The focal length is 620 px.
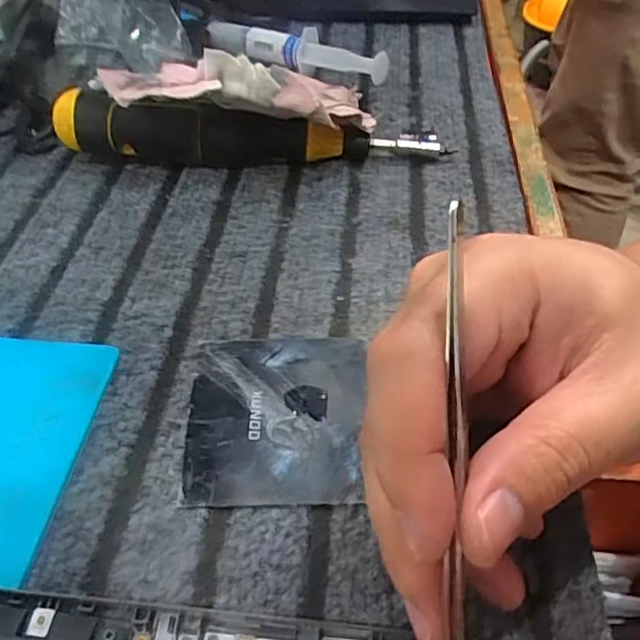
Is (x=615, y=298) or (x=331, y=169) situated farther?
(x=331, y=169)

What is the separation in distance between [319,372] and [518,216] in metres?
0.151

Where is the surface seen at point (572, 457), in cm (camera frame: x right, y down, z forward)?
(6.4, 3.5, 15.7)

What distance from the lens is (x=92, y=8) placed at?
45.6 centimetres

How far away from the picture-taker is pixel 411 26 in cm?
50.6

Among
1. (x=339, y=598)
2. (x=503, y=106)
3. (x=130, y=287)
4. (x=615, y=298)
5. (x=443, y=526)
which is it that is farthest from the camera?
(x=503, y=106)

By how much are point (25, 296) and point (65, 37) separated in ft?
0.872

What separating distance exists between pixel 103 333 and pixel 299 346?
89 mm

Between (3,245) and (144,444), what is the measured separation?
0.509ft

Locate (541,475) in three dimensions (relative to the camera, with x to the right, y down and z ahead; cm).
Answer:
(5.5, 3.9, 15.5)

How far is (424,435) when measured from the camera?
0.474 feet

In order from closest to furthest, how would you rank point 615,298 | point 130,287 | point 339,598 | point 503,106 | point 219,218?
point 615,298, point 339,598, point 130,287, point 219,218, point 503,106

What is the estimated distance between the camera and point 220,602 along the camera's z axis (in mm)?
197

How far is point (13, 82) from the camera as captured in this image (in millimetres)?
420

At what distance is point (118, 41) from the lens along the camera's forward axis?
456mm

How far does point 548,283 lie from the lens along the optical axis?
168 millimetres

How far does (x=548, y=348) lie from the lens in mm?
172

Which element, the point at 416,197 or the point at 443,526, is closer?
the point at 443,526

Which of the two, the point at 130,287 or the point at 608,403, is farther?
the point at 130,287

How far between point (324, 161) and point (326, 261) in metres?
0.085

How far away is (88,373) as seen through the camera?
261mm

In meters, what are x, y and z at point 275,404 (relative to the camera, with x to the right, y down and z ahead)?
(-0.018, 0.034, 0.247)

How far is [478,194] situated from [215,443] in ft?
0.673
